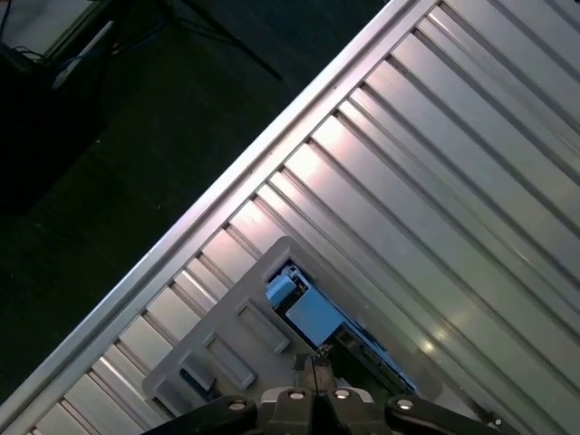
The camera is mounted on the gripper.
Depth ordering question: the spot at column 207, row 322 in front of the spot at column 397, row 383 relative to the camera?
no
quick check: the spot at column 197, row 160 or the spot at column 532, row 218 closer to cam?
spot at column 532, row 218
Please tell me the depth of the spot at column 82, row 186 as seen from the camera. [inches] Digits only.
45.4
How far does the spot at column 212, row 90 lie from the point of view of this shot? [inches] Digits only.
46.0
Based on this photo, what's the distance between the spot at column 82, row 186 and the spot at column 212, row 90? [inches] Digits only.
20.6
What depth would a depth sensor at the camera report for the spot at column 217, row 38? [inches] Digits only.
46.2
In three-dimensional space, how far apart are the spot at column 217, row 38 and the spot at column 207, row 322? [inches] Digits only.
43.2
